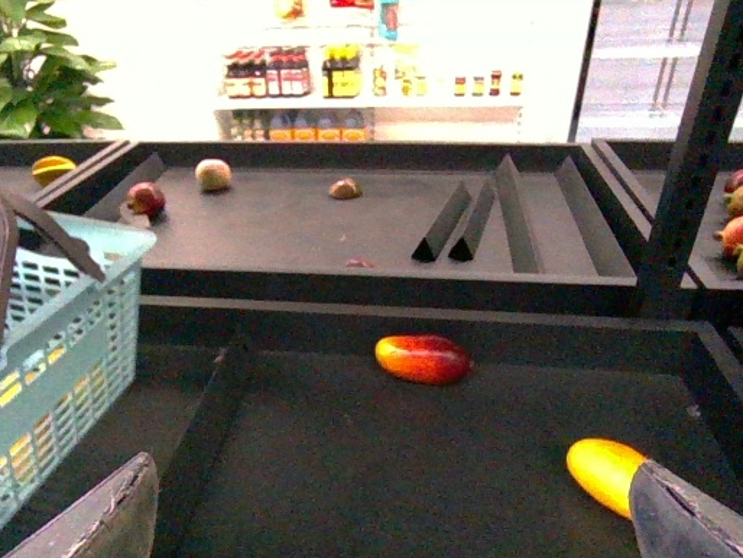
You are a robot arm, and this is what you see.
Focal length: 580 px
To get my fingers lined up with the handle, which way and how far do I move sideways, in inches? Round it. Format: JSON Use signs: + is right.
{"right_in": -10}
Tell me whether the jaws would still fall short of the handle once pushed 20 inches along their axis. Format: JSON
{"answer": false}
